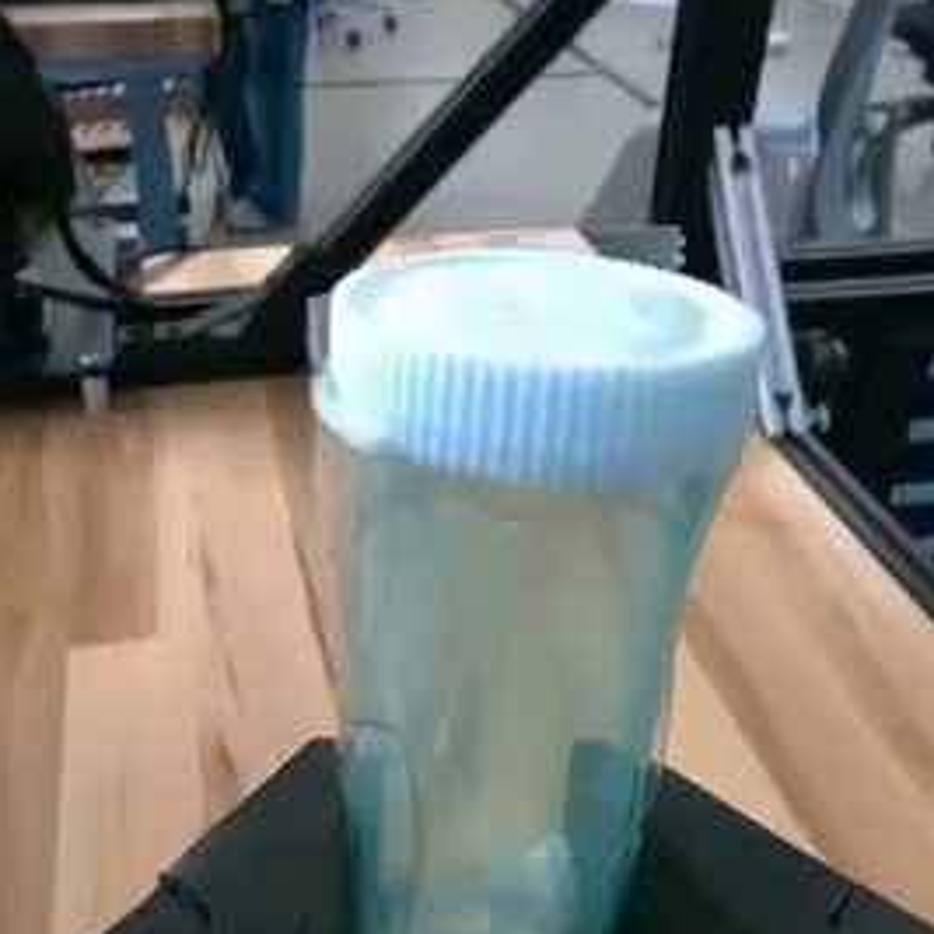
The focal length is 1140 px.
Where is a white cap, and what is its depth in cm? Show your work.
Pixel: (536, 365)
Edge pixels: (331, 338), (753, 399)
Size in the image = √((753 - 331)² + (399 - 338)²) = 426 px
Real size ≈ 2.7 cm
Distance from the camera = focal length · real size / size in the image = 1140 · 2.7 / 426 = 7.2 cm
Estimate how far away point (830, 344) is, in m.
0.626
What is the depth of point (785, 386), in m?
0.533
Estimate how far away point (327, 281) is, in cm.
56.1
